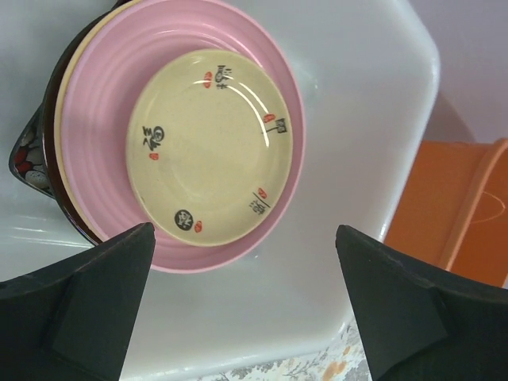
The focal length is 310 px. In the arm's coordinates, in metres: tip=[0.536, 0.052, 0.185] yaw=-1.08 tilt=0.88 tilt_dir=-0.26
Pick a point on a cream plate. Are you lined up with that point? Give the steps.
Cream plate: at (210, 136)
Going straight down, the gripper lands at: (156, 188)
Gap right in the picture ~ 0.051 m
Gap up in the picture ~ 0.033 m
Picture right, in the arm's axes = (cos(yaw), sin(yaw)) = (cos(-1.08), sin(-1.08)) = (0.471, -0.882)
Picture up, in the arm's axes = (-sin(yaw), cos(yaw)) = (0.882, 0.471)
Move = gap right * picture right + gap up * picture up = 0.051 * (0.471, -0.882) + 0.033 * (0.882, 0.471) = (0.053, -0.029) m
New position = tip + move = (0.536, 0.052) + (0.053, -0.029) = (0.589, 0.023) m
Distance to move = sqrt(0.053**2 + (-0.029)**2) = 0.060 m
Lined up (within 0.02 m)? 0.060 >= 0.02, so no
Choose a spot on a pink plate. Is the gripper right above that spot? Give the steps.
Pink plate: at (154, 31)
Going straight down, the gripper lands at: (156, 188)
Gap right in the picture ~ 0.008 m
Gap up in the picture ~ 0.104 m
Picture right, in the arm's axes = (cos(yaw), sin(yaw)) = (cos(-1.08), sin(-1.08)) = (0.471, -0.882)
Picture up, in the arm's axes = (-sin(yaw), cos(yaw)) = (0.882, 0.471)
Move = gap right * picture right + gap up * picture up = 0.008 * (0.471, -0.882) + 0.104 * (0.882, 0.471) = (0.095, 0.042) m
New position = tip + move = (0.536, 0.052) + (0.095, 0.042) = (0.631, 0.094) m
Distance to move = sqrt(0.095**2 + 0.042**2) = 0.104 m
Lined up (within 0.02 m)? 0.104 >= 0.02, so no
